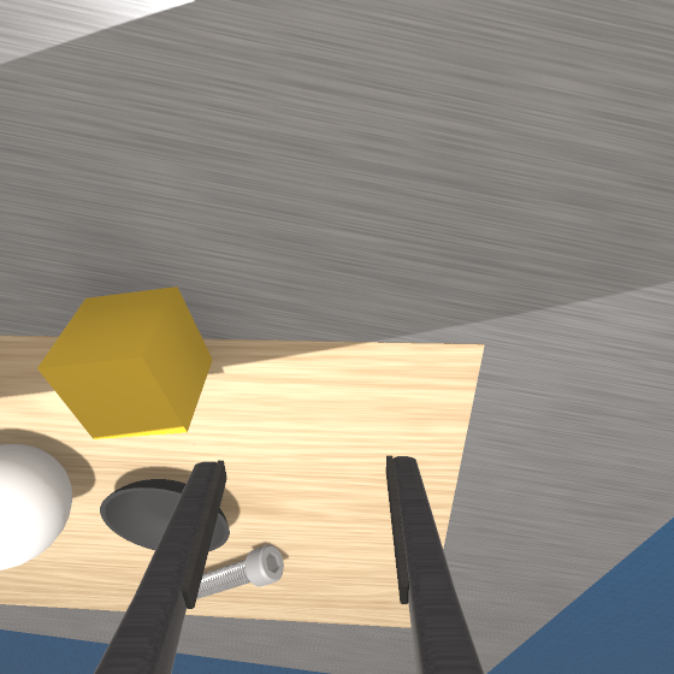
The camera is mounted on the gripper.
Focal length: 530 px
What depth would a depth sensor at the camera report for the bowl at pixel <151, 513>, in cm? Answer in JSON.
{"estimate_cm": 34.6}
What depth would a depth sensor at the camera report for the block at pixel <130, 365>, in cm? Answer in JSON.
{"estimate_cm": 19.6}
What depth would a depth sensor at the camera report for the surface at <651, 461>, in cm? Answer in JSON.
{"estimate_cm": 28.3}
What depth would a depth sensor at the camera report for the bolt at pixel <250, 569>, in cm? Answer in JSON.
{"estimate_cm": 35.8}
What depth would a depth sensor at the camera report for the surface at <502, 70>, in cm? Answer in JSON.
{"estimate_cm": 16.2}
